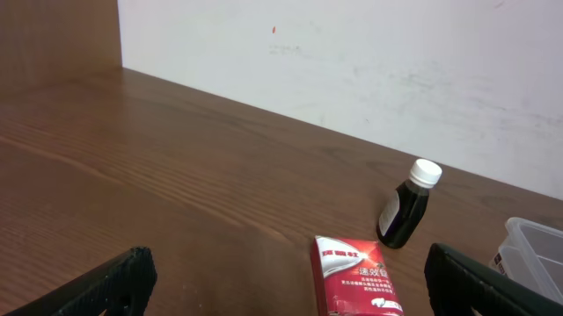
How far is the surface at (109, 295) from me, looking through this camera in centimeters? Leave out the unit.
7.8
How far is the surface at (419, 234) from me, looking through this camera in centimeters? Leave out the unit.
38.3
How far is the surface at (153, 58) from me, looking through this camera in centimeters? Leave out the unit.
64.9
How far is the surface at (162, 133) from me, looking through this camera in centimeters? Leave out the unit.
46.8
